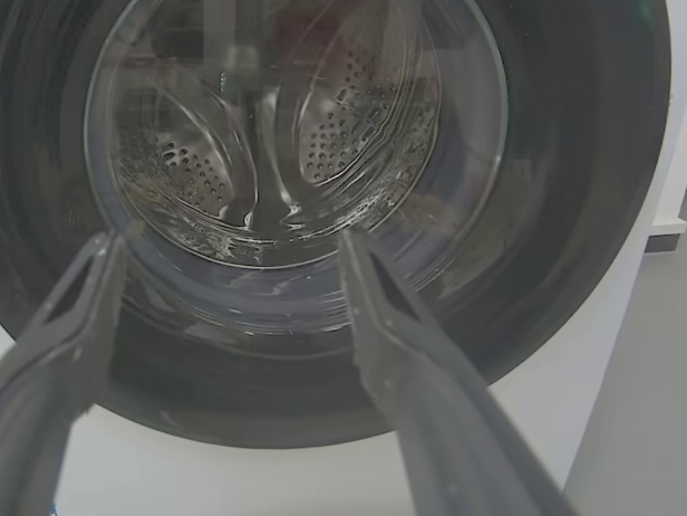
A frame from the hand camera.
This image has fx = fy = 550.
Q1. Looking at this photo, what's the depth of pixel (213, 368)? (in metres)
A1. It's roughly 0.435 m from the lens.

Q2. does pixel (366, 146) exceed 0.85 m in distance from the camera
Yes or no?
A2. No

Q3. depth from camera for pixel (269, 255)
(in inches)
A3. I'd estimate 18.9 in.

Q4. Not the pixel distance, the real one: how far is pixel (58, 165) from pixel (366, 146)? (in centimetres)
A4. About 24.3 cm apart.

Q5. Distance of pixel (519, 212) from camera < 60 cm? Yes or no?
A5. Yes

